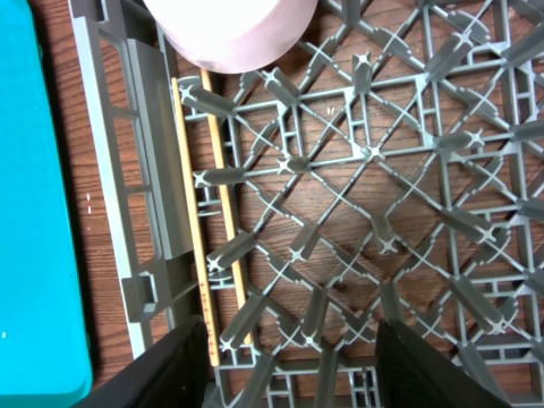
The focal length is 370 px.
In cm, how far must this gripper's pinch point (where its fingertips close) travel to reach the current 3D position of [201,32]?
18.9

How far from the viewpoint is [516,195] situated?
0.853 feet

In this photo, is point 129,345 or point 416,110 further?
point 129,345

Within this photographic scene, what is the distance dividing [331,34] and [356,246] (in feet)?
0.552

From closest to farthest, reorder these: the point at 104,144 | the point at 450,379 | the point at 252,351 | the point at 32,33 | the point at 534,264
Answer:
the point at 450,379 < the point at 104,144 < the point at 534,264 < the point at 252,351 < the point at 32,33

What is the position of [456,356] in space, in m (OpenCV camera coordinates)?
(0.144, 0.119, 0.279)

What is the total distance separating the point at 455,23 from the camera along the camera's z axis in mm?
252

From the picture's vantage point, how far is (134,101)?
262mm

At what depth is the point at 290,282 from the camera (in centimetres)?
31.3

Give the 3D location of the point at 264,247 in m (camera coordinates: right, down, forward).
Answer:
(-0.005, 0.036, 0.306)

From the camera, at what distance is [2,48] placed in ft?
1.153

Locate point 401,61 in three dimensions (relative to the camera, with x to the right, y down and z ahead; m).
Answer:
(0.099, -0.108, 0.272)

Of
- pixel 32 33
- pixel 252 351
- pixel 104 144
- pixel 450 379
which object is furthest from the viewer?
pixel 32 33

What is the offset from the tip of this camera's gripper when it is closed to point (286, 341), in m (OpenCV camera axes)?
(0.007, 0.075, 0.198)

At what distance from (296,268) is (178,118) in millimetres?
156

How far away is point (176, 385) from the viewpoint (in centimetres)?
7.3

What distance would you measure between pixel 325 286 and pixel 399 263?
0.203 ft

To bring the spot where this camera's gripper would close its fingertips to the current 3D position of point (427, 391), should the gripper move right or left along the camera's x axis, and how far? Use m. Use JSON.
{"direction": "right", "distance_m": 0.022}

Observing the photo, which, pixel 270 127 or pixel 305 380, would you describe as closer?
pixel 270 127

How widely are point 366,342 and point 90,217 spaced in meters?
0.275

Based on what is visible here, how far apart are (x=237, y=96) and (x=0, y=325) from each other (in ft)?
1.110

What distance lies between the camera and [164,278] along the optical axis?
0.268 meters

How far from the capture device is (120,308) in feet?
1.172

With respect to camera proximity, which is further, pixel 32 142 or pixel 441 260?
pixel 32 142

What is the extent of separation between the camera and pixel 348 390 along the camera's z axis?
0.304m

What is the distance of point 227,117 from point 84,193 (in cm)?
16.1

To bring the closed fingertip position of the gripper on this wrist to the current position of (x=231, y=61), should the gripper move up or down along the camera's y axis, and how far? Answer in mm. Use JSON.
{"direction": "up", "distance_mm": 127}
